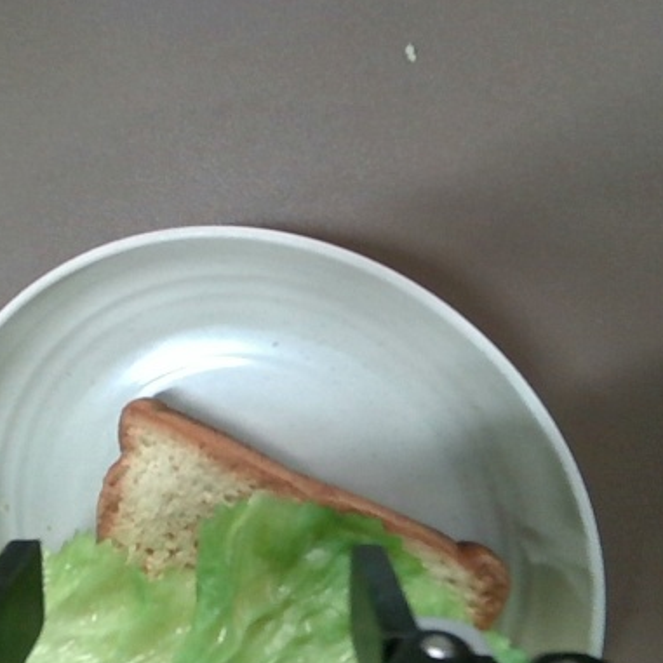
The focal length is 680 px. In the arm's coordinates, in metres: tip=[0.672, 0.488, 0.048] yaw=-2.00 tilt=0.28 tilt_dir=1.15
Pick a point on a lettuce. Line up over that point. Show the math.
Lettuce: pixel (232, 649)
Spot straight below the gripper: (208, 561)
Gap right in the picture ≈ 0.008 m
Gap up in the picture ≈ -0.018 m
Picture right, in the arm's axes = (cos(yaw), sin(yaw)) = (cos(-2.00), sin(-2.00)) = (-0.416, -0.909)
Picture up, in the arm's axes = (-sin(yaw), cos(yaw)) = (0.909, -0.416)
Move = gap right · picture right + gap up · picture up = 0.008 · (-0.416, -0.909) + (-0.018) · (0.909, -0.416) = (-0.020, 0.000) m
New position = tip + move = (0.672, 0.488) + (-0.020, 0.000) = (0.652, 0.488) m
Distance to move = √((-0.020)² + 0.000²) = 0.02000 m
Already lined up (within 0.02 m)? 0.02000 ≥ 0.02, so no
